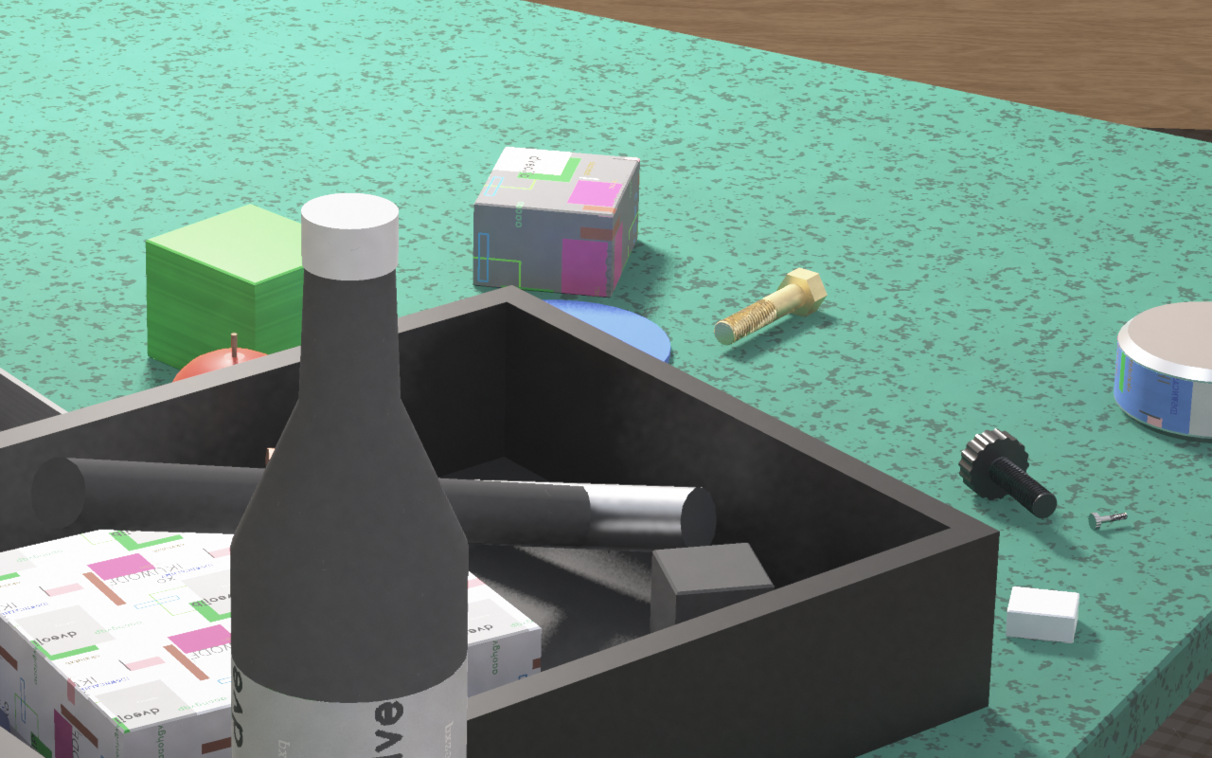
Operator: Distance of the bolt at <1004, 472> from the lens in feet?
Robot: About 6.3 feet
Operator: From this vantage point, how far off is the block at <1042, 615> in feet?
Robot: About 5.9 feet
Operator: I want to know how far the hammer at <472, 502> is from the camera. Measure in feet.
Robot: About 5.8 feet
